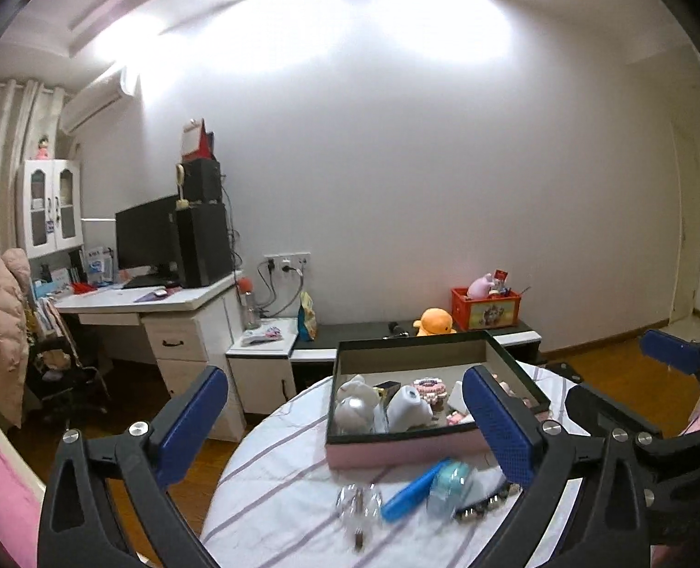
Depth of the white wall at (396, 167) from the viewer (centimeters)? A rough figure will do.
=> 131 centimeters
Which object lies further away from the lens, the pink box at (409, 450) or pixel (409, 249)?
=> pixel (409, 249)
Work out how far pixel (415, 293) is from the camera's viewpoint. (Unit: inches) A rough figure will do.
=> 58 inches
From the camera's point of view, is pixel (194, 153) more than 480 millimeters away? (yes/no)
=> yes
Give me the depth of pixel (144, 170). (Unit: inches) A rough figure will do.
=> 52 inches
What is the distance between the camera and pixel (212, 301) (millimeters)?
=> 1105 millimeters
